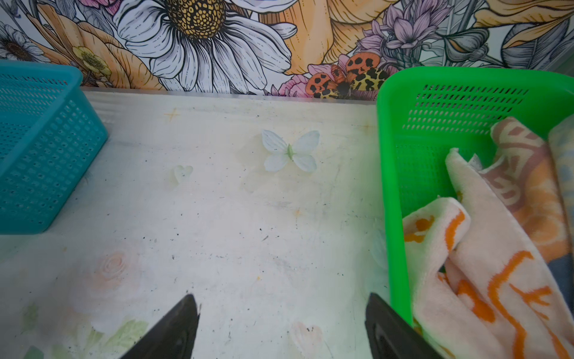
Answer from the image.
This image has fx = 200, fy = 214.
Question: To keep the part of the green basket at (439, 106) in view, which half of the photo should you cover, the left or right?
Answer: Left

Question: Which way, left or right, is the wrong direction to pan the camera to centre the green basket at (439, 106)?
Answer: Left

